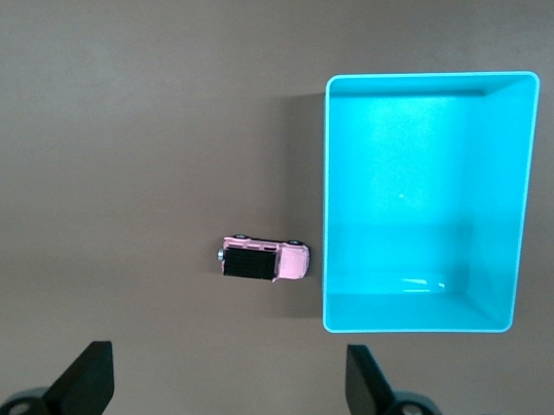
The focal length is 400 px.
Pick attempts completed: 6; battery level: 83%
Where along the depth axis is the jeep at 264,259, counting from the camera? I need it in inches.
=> around 21.8 inches
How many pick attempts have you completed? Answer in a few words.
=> 6 pick attempts
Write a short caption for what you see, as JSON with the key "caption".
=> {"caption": "A pink and black toy car beside an empty bright blue bin on a plain grey surface"}
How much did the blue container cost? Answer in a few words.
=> Can't tell from the photo.
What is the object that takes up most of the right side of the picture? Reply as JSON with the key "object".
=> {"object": "empty blue plastic bin"}
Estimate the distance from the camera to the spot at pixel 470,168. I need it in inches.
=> around 22.6 inches
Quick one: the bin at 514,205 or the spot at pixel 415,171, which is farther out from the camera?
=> the spot at pixel 415,171
